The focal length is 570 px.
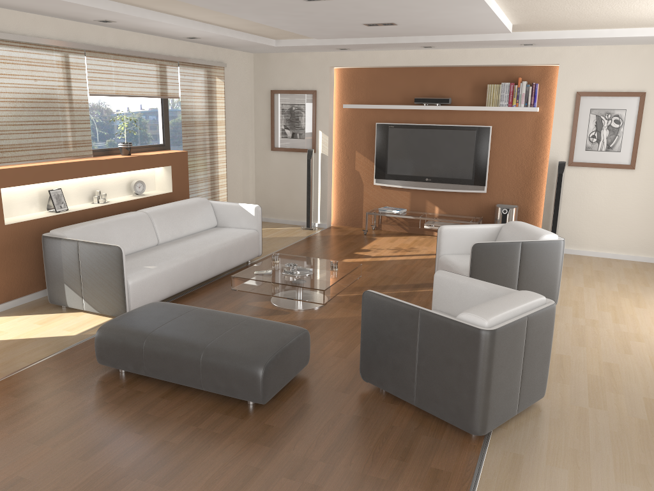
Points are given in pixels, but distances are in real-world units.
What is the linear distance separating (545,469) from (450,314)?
1274mm

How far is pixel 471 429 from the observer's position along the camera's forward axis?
3.06 metres

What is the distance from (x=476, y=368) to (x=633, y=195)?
16.2 feet

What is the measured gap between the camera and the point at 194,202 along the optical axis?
6.40 metres

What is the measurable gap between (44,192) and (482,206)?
5376 millimetres

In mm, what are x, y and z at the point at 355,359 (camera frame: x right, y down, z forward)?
(204, 819, 4069)

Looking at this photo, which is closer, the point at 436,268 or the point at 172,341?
the point at 172,341

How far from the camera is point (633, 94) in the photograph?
21.5 feet

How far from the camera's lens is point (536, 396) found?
3.39 m

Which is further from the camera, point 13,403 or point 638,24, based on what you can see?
point 638,24

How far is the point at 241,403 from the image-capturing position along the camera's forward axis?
3.45 m

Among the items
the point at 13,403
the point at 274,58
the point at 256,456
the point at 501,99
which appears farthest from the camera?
the point at 274,58

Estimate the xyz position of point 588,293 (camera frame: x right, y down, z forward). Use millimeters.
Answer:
(2613, 475, 5658)

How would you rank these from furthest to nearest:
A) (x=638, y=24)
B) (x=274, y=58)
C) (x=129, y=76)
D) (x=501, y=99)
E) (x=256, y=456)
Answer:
(x=274, y=58) → (x=501, y=99) → (x=129, y=76) → (x=638, y=24) → (x=256, y=456)

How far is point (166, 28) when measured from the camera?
228 inches

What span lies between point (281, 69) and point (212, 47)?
1163mm

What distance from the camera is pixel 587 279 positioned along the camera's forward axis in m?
6.11

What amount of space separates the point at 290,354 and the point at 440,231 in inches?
97.9

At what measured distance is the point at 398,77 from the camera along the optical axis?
25.7 feet

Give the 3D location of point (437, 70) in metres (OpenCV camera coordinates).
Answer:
(1.48, -2.36, 7.62)

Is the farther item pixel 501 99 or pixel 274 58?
pixel 274 58

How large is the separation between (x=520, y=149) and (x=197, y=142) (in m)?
4.21

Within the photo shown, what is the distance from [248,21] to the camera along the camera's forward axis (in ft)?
18.9
